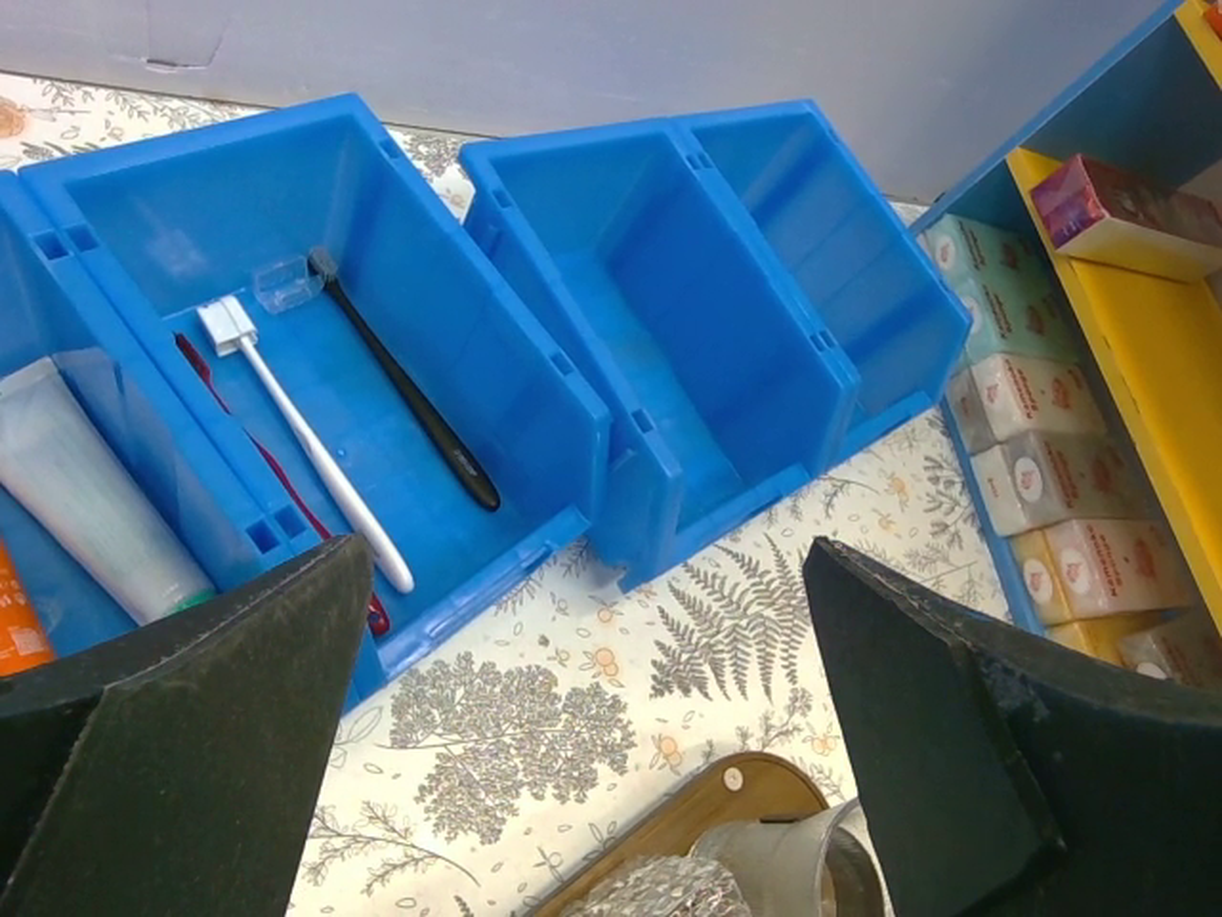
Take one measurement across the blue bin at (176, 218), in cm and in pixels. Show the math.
True size: about 24.7 cm
Edges: (206, 128), (509, 590)
Size in the image = sqrt((509 - 206)^2 + (590 - 128)^2) = 552 px
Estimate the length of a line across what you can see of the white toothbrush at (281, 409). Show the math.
True size: about 17.5 cm
Edges: (212, 301), (392, 583)
Size in the image = sqrt((392 - 212)^2 + (583 - 301)^2) = 335 px
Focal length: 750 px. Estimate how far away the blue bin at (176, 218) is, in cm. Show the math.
Depth = focal length * true size / size in the image = 750 * 24.7 / 552 = 33.6 cm
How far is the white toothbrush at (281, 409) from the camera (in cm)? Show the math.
Depth = focal length * true size / size in the image = 750 * 17.5 / 335 = 39.2 cm
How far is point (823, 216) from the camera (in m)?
0.56
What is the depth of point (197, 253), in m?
0.36
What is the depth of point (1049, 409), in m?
0.59
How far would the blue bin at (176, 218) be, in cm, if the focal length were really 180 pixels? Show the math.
Depth = focal length * true size / size in the image = 180 * 24.7 / 552 = 8.1 cm
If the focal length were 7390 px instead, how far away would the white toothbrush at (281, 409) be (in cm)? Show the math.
Depth = focal length * true size / size in the image = 7390 * 17.5 / 335 = 386.0 cm
